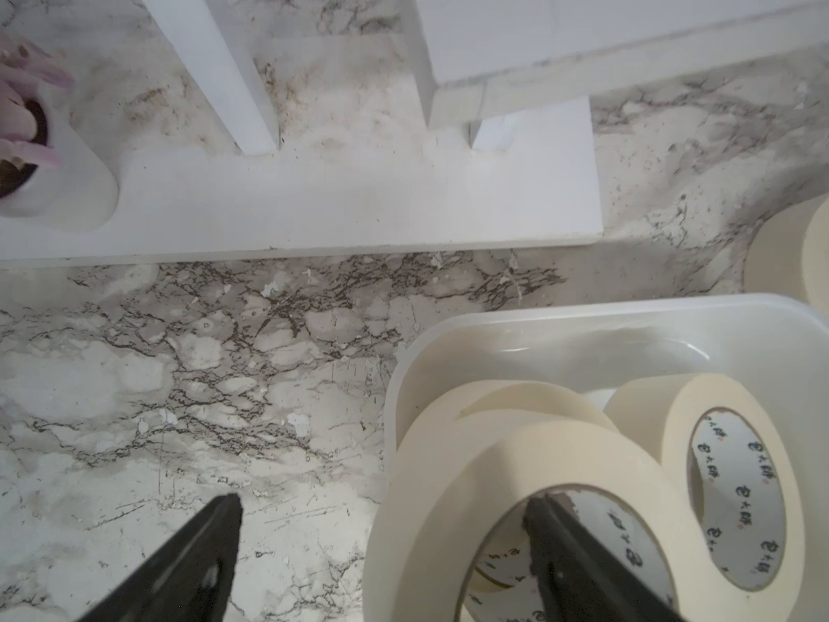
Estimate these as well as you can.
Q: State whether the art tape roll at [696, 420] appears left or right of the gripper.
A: Right.
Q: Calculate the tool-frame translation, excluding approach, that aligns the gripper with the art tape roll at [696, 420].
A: The gripper should go 15.8 centimeters right and 3.4 centimeters down.
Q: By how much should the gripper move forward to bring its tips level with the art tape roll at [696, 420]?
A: Around 7.2 centimeters forward.
